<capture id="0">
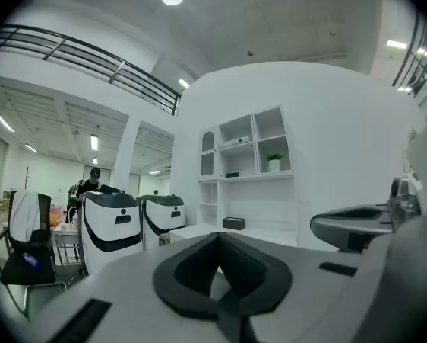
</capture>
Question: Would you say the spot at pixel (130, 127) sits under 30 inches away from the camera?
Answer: nope

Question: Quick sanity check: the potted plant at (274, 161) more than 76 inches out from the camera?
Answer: nope

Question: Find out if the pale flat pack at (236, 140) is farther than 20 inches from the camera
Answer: yep

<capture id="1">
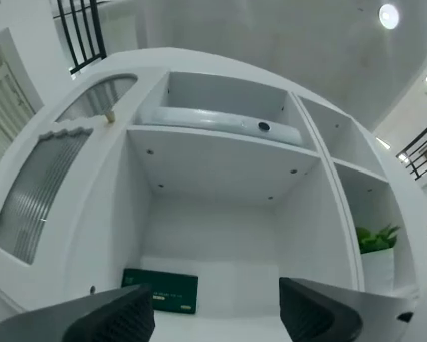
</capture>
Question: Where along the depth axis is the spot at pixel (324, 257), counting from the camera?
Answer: about 7.9 inches

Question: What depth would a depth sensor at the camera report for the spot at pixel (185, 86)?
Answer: about 19.0 inches

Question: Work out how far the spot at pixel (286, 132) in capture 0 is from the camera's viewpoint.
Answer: about 31.7 inches

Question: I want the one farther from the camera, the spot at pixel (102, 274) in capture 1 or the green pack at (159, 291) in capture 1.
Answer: the green pack at (159, 291) in capture 1

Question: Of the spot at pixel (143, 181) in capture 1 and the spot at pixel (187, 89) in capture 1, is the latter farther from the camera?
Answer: yep

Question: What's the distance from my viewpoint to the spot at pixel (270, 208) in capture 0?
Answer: about 39.4 inches

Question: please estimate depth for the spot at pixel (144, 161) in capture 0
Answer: about 175.9 inches

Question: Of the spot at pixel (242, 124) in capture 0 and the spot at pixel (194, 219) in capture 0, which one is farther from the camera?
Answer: the spot at pixel (194, 219) in capture 0

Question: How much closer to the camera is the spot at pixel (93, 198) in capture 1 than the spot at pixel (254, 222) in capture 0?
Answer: 34.6 inches

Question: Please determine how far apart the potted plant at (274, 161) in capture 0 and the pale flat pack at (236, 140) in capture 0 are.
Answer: about 16.5 inches

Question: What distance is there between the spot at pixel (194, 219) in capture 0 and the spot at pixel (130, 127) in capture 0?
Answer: about 71.0 inches

